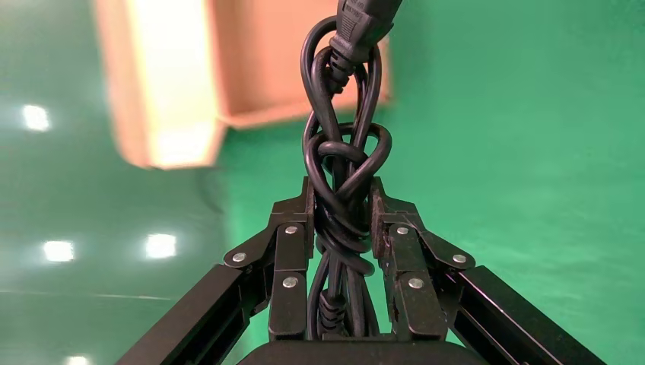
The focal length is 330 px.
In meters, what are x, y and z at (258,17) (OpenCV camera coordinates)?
(-0.077, -0.202, 0.395)

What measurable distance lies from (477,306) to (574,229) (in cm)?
30.5

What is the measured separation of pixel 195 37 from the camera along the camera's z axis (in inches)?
16.58

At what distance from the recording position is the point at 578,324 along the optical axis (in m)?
0.34

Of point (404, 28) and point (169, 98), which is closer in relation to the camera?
point (404, 28)

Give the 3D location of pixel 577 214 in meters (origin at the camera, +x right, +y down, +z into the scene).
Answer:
(0.251, 0.028, 0.323)

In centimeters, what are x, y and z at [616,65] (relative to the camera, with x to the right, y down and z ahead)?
(26.4, -10.9, 29.5)

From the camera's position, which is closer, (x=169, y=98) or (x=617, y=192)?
(x=617, y=192)

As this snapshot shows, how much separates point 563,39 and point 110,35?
56.1 centimetres

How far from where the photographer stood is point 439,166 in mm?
358

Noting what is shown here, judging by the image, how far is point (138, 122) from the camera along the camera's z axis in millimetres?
482

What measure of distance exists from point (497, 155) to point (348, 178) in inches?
9.91

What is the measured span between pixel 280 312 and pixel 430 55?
332mm

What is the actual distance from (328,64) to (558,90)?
277 mm

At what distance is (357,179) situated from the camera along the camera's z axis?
0.487ft

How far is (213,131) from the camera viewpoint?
44.2cm

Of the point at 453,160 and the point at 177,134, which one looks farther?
the point at 177,134

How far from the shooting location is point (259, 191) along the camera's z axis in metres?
0.44

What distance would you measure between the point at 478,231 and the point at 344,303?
245 mm

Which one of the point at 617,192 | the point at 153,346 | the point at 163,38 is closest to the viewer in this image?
the point at 153,346

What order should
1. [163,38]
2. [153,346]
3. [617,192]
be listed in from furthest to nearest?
[163,38] → [617,192] → [153,346]

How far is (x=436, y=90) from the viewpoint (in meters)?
0.35

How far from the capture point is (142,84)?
0.47 meters
